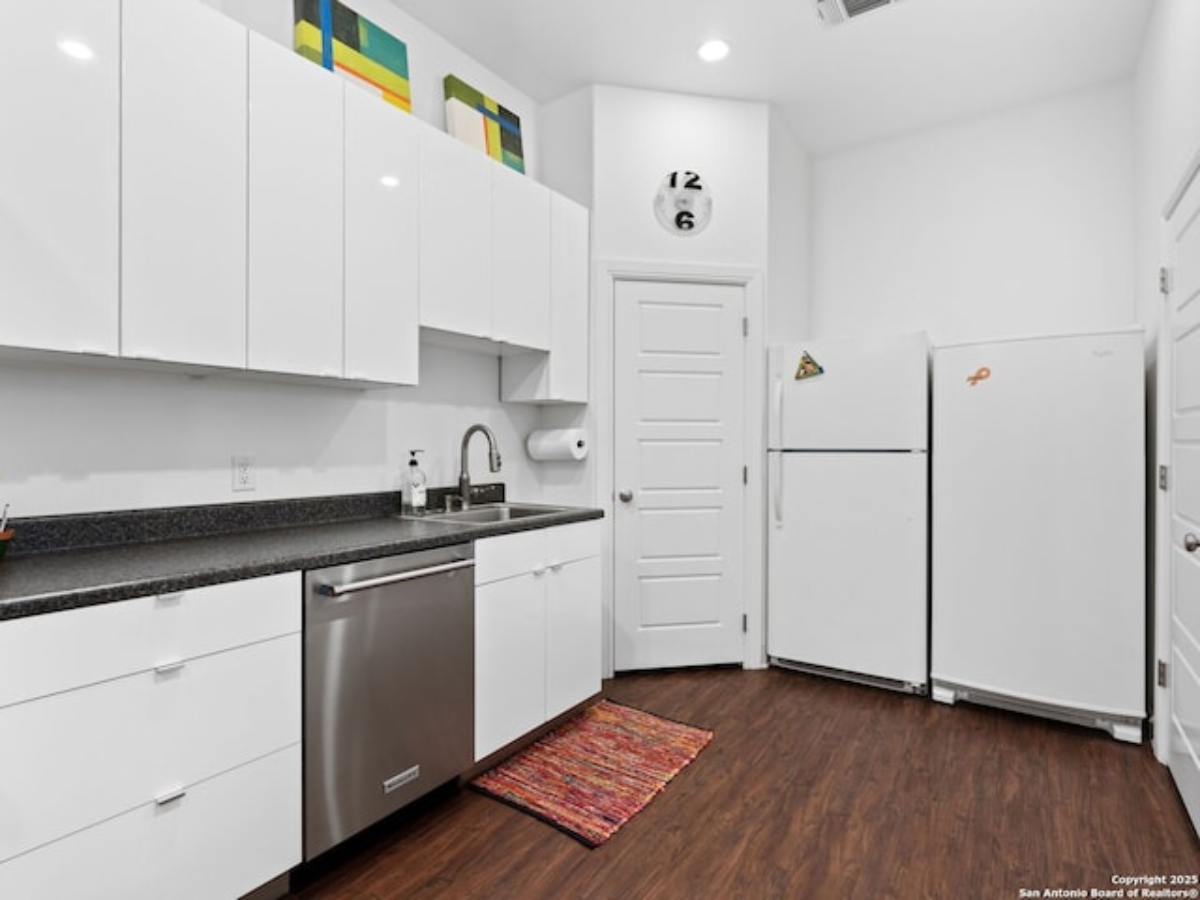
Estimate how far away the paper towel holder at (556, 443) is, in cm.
327.3
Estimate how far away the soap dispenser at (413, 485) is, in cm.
270.7
